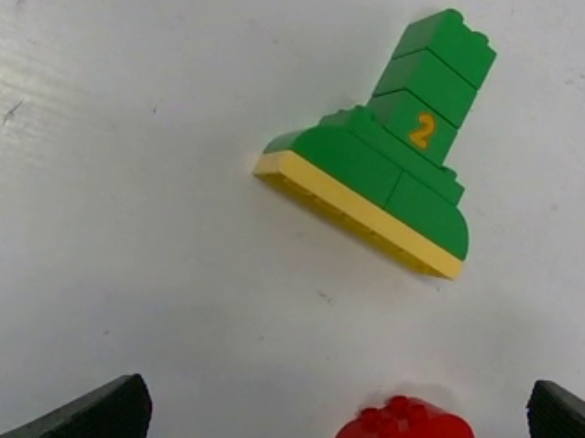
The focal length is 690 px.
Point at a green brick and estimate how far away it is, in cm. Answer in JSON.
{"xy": [440, 34], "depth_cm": 28.2}
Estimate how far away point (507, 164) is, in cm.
34.5
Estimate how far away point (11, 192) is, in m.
0.245
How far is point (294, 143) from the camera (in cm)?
25.9
